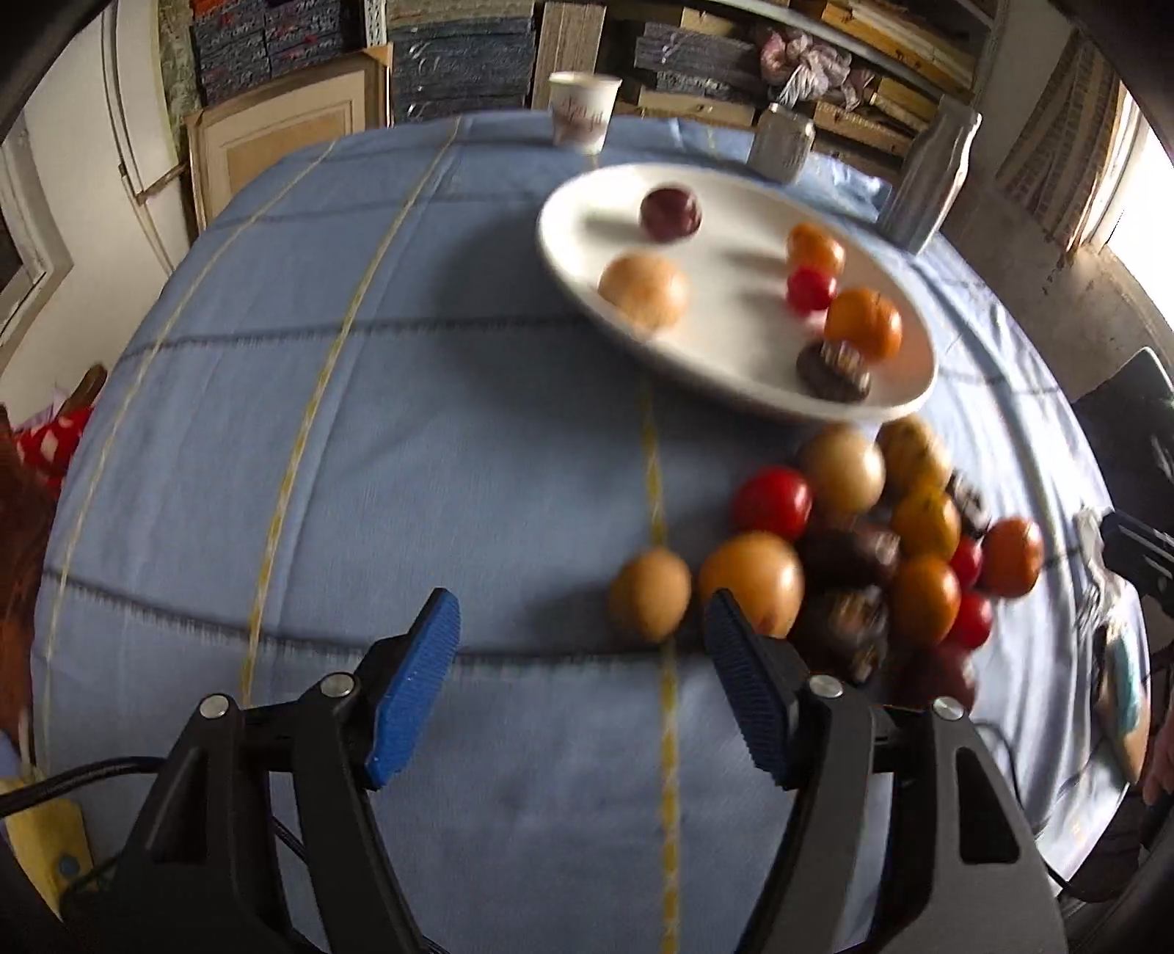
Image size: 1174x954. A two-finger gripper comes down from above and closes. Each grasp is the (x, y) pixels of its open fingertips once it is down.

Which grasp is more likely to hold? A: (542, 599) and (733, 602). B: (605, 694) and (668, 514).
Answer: B

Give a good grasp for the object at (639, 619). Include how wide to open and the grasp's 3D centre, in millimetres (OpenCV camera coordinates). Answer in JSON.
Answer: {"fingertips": [[639, 513], [643, 701]], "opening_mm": 69, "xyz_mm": [21, 41, 152]}

